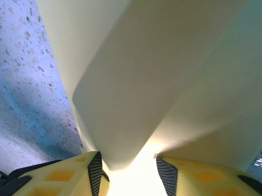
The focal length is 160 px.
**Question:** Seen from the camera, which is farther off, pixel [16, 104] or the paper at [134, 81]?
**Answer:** That's pixel [16, 104].

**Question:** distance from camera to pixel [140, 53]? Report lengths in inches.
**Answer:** Depth: 2.4 inches.

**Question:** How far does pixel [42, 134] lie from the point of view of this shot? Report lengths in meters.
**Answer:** Somewhere near 0.149 meters.

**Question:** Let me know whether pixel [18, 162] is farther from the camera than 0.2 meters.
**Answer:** yes

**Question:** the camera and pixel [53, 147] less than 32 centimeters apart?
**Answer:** yes

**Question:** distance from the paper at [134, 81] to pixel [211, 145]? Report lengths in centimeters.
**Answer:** roughly 4.2 centimeters

